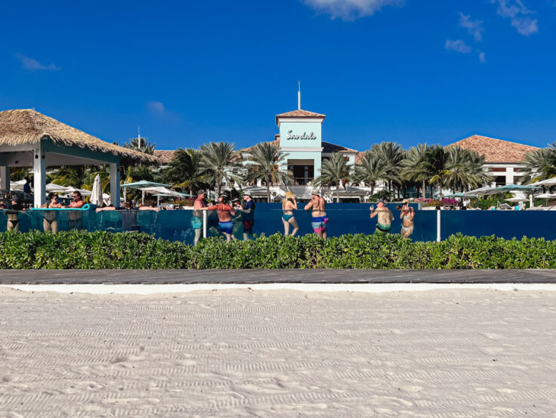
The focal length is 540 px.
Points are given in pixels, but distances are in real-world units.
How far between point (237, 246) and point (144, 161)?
1186cm

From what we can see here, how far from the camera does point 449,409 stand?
11.0 feet

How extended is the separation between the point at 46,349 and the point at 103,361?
673mm

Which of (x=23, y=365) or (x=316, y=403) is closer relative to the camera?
(x=316, y=403)

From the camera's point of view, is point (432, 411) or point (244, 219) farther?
point (244, 219)

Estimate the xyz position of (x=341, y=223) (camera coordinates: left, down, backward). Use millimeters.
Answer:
(-1799, 402, -15357)

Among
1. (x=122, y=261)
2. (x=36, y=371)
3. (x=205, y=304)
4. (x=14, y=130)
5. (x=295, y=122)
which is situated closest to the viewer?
(x=36, y=371)

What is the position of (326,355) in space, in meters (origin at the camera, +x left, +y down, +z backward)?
(-0.39, 1.20, -4.47)

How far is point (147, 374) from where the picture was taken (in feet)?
13.0

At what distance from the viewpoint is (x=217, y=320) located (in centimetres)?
582

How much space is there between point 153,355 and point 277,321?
1670mm

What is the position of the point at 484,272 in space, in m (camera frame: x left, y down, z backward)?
(-3.24, 0.98, -8.62)

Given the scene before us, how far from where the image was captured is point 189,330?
534 centimetres

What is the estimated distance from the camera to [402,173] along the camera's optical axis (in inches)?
1871

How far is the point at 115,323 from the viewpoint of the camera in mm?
5624

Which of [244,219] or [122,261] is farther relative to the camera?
[244,219]

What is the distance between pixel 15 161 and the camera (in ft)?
70.6

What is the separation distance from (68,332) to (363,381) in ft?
9.73

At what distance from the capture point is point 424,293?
746cm

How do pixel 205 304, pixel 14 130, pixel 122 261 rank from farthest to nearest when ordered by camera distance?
1. pixel 14 130
2. pixel 122 261
3. pixel 205 304

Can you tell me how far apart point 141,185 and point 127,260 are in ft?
56.8

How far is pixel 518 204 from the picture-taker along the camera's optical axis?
137ft

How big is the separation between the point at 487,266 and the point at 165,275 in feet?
17.7
